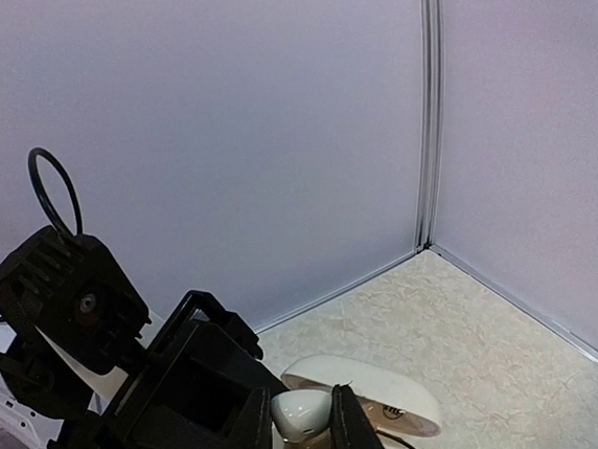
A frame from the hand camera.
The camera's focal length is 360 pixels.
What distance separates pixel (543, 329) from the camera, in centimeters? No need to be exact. 53 cm
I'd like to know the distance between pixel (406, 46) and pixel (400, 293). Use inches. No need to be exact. 19 in
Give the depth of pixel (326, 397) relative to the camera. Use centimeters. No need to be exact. 9 cm
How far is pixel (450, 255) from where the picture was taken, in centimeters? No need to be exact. 77 cm
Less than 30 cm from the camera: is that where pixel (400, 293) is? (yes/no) no
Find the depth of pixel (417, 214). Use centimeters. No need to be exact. 81 cm
